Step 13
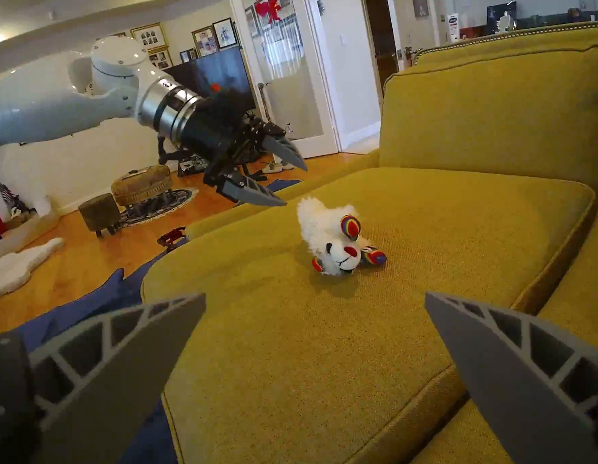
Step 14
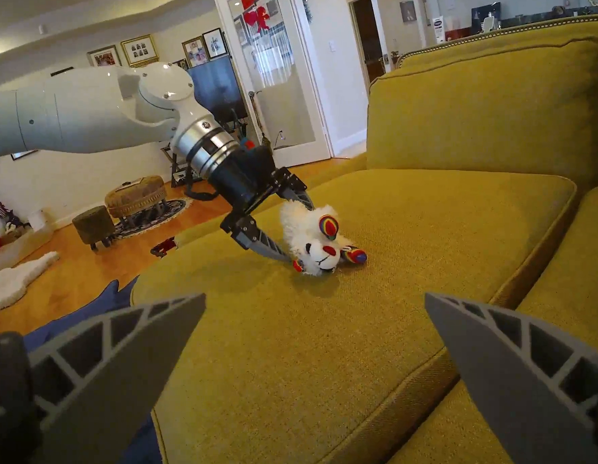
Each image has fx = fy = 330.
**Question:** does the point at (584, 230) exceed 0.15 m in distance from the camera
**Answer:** Yes.

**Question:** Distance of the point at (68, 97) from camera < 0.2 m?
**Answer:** No.

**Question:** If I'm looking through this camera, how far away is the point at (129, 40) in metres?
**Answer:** 4.36 m.

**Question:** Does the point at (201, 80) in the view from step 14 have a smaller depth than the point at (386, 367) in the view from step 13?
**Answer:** No.

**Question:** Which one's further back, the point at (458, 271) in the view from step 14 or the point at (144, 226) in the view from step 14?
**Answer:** The point at (144, 226) in the view from step 14.

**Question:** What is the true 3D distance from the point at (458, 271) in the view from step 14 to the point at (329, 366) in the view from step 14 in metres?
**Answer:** 0.19 m.

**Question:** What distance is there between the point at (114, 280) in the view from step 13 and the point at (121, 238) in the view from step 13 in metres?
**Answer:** 1.04 m.

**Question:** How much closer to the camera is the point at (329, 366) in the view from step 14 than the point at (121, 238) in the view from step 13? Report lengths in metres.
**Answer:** 2.67 m.

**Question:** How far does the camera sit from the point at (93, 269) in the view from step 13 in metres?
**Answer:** 2.49 m.

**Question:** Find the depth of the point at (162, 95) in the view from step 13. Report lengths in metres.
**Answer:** 0.42 m.

